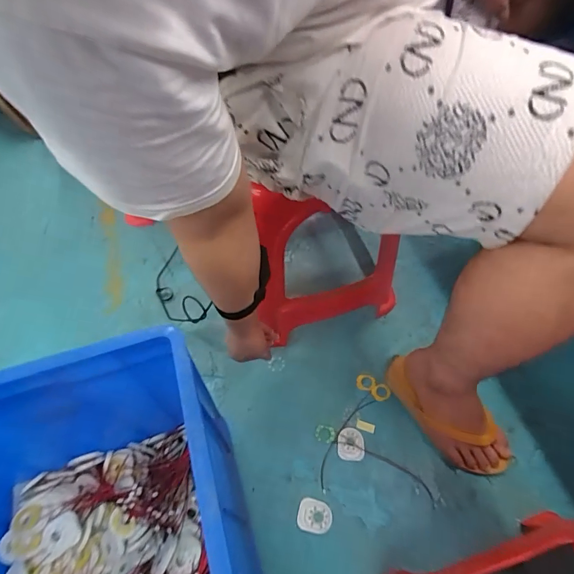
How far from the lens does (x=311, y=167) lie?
419mm

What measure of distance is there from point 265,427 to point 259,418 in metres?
0.022

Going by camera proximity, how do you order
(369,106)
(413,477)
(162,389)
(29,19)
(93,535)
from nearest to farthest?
(29,19) < (369,106) < (162,389) < (93,535) < (413,477)

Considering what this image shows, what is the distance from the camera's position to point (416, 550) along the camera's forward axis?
2.136 ft

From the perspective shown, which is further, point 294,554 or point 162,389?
point 294,554

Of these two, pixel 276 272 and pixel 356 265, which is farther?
pixel 356 265

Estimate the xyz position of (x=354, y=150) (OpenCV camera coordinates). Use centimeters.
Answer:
(6.8, -13.8, 39.6)

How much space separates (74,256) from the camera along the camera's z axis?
3.465 ft

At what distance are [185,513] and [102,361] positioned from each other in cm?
31.1

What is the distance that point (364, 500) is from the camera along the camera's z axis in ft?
2.299

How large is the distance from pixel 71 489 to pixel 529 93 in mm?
842

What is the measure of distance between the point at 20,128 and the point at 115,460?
1.111 m

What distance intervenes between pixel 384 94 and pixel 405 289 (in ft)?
2.035

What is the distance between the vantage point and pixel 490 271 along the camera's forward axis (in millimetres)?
441

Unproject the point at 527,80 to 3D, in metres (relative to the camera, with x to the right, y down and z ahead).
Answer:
(0.199, -0.171, 0.326)

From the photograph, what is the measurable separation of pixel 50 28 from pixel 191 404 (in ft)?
1.165

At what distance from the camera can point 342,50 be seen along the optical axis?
365 millimetres

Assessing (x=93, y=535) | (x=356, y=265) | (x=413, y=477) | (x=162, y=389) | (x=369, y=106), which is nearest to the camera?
(x=369, y=106)

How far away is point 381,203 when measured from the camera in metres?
0.444

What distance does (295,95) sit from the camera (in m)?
0.385

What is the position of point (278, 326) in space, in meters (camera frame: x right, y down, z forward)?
(-0.016, 0.080, 0.795)

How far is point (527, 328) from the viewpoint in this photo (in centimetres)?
41.5
